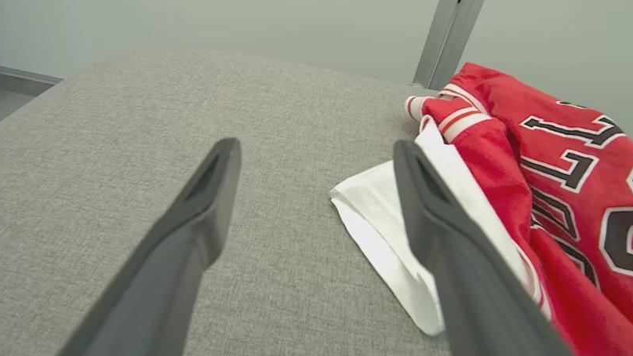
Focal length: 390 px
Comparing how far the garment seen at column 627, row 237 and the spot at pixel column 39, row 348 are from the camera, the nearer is the spot at pixel column 39, row 348.
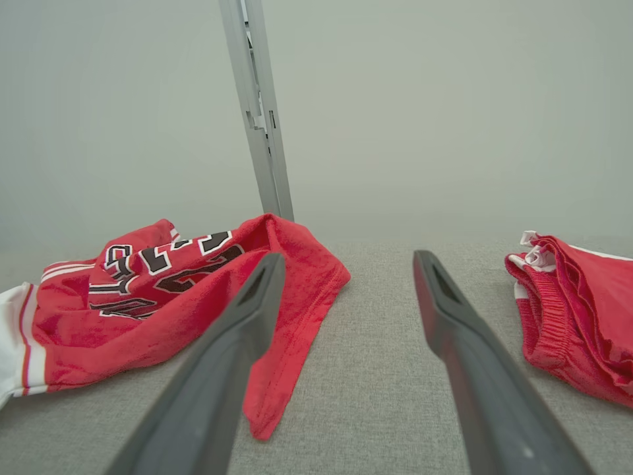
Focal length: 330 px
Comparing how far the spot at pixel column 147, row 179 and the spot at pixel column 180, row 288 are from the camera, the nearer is the spot at pixel column 180, row 288.
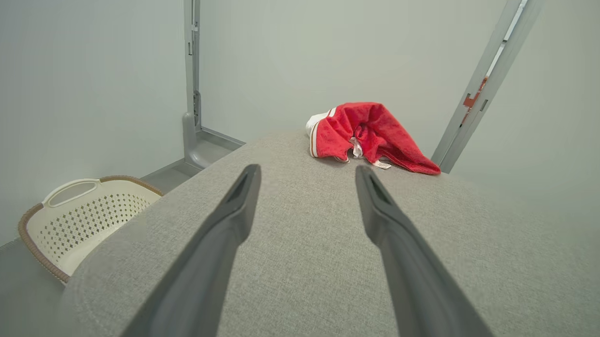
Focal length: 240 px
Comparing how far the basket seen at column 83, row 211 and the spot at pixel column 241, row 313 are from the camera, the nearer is the spot at pixel column 241, row 313.
